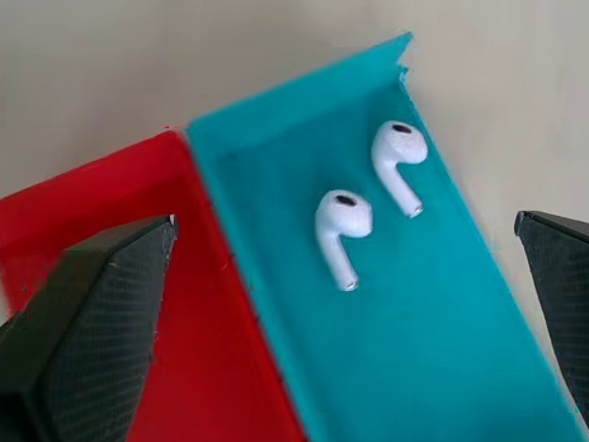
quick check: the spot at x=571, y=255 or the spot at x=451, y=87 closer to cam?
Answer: the spot at x=571, y=255
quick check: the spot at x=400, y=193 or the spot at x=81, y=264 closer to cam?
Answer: the spot at x=81, y=264
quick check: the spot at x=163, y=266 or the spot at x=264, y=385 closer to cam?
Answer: the spot at x=163, y=266
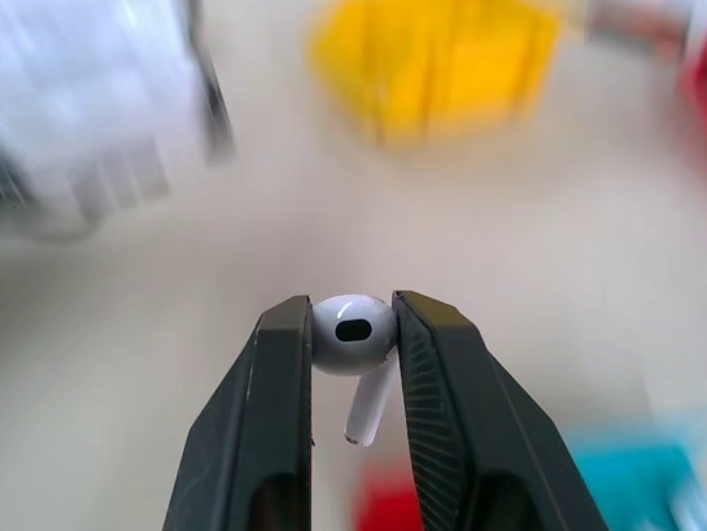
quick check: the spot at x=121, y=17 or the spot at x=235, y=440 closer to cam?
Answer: the spot at x=235, y=440
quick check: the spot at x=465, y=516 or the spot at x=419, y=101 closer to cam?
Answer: the spot at x=465, y=516
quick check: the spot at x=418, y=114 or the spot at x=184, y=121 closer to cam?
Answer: the spot at x=184, y=121
